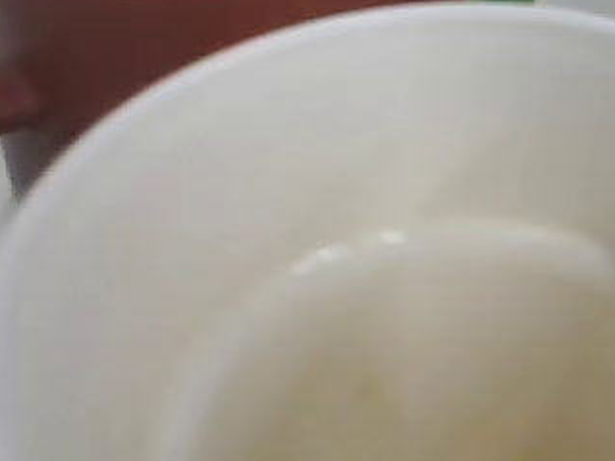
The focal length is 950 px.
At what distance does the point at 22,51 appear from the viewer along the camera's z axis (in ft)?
0.46

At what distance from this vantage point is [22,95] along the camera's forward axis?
5.65 inches

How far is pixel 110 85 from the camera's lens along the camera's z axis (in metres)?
0.14

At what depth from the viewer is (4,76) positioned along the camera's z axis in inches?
5.68

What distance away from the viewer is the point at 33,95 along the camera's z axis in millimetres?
143

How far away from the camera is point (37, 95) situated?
0.14 m

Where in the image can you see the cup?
(446, 309)

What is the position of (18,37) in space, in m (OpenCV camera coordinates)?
(-0.041, -0.028, 0.141)

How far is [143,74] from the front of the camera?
0.435 feet

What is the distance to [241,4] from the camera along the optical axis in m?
0.13
